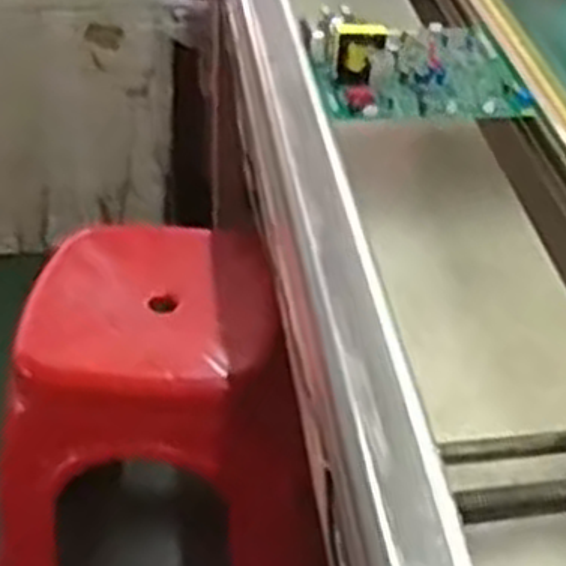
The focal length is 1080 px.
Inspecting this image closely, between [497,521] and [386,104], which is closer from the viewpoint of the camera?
[497,521]

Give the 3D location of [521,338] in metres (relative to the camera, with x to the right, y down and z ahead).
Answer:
(0.192, 0.045, 0.852)

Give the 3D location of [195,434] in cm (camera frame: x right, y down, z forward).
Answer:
(-8.1, 14.4, 105.8)

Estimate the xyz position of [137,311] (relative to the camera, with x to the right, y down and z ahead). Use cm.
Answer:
(-15.1, 2.9, 116.1)

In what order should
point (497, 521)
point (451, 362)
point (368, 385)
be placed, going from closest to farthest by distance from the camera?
point (368, 385)
point (497, 521)
point (451, 362)

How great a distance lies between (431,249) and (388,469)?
390 millimetres

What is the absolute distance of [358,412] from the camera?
0.60m

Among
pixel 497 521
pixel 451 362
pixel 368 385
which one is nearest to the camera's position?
pixel 368 385

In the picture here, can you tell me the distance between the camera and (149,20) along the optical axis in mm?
1713

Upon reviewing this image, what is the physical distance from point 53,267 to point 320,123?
48.9 centimetres

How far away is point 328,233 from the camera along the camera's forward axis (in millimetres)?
742

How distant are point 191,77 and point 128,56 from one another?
4.05 inches

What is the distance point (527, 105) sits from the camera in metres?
0.91

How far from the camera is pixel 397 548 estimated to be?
53.3 centimetres

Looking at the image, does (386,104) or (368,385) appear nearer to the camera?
(368,385)

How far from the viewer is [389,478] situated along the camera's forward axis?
55.2 centimetres

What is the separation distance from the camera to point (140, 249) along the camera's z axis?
1.25 meters

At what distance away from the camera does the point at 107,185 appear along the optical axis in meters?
1.87

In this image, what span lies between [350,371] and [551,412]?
0.24 metres

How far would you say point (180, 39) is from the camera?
5.436 feet

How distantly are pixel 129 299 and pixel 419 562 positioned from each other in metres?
0.71

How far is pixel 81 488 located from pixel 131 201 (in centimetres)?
61.5
